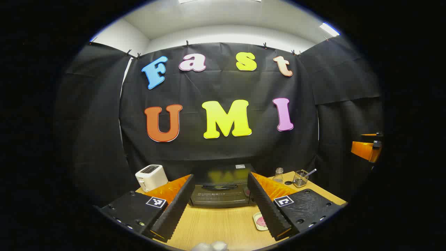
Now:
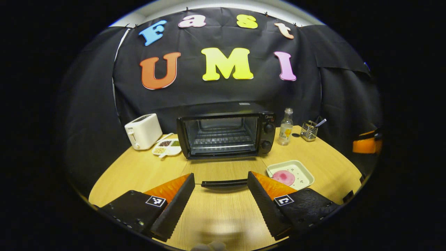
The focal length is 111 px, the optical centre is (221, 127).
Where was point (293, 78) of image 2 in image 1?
[290, 127]
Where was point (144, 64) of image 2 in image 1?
[149, 113]
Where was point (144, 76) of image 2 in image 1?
[149, 126]
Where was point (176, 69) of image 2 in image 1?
[178, 124]
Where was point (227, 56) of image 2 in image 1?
[226, 111]
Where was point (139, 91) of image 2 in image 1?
[145, 141]
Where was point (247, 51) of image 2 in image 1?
[246, 103]
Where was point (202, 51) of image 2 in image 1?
[203, 104]
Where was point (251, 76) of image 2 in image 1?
[250, 132]
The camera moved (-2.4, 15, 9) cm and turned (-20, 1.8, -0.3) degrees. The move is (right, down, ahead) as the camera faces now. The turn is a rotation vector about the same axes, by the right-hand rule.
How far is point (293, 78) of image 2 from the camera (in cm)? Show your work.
Match in image 1: (290, 127)
Lens distortion: too large to triangulate
Depth by eye ~ 64.3 cm
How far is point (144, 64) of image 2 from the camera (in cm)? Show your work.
Match in image 1: (149, 113)
Lens distortion: too large to triangulate
Depth by eye ~ 51.3 cm
